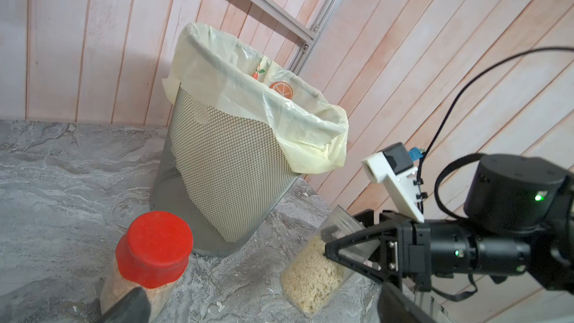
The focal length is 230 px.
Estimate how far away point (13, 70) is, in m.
0.40
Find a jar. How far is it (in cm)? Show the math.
Pixel: (154, 248)
Endpoints: (114, 255), (179, 277)
Size in the image = √((179 − 114)² + (277 − 255)²) = 69 px
Physical size ≈ 6.4 cm
Distance from the camera = focal length × physical size / size in the image = 230 × 6.4 / 69 = 21.3 cm
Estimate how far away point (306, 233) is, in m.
0.58
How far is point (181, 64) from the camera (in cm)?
29.3
